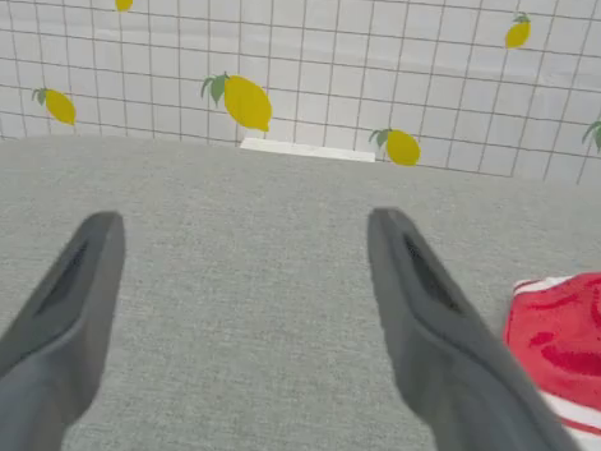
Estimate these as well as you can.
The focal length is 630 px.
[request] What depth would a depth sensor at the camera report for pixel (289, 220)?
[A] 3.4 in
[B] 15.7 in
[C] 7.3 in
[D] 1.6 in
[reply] [B] 15.7 in
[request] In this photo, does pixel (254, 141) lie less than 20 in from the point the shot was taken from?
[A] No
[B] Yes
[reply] [A] No
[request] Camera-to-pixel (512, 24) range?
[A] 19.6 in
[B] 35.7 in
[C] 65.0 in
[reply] [B] 35.7 in
